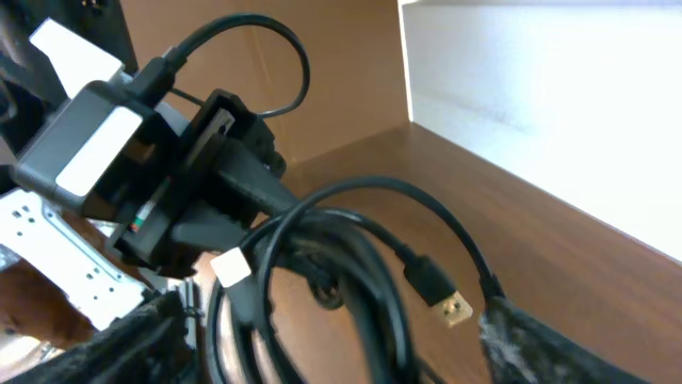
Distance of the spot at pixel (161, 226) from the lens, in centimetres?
16.1

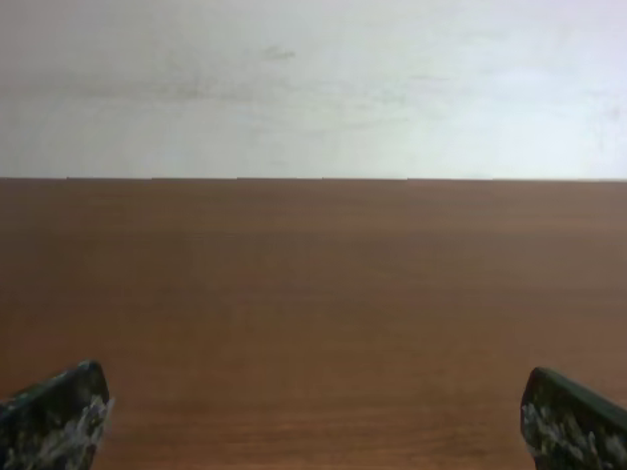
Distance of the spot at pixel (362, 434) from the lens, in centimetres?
28.1

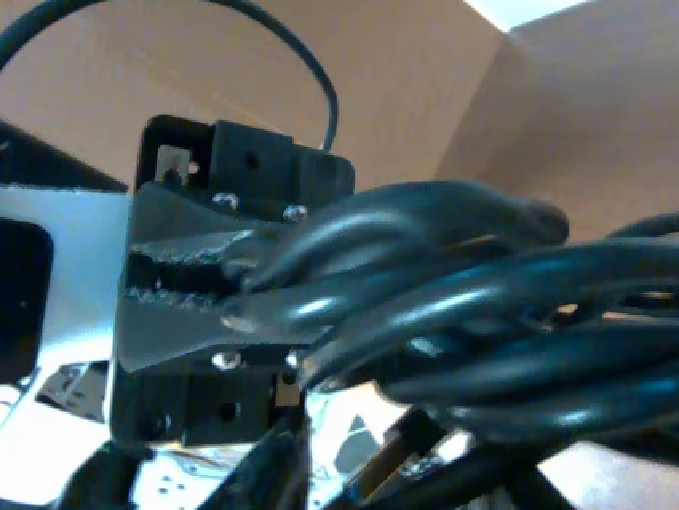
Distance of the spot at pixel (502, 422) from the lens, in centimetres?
6.1

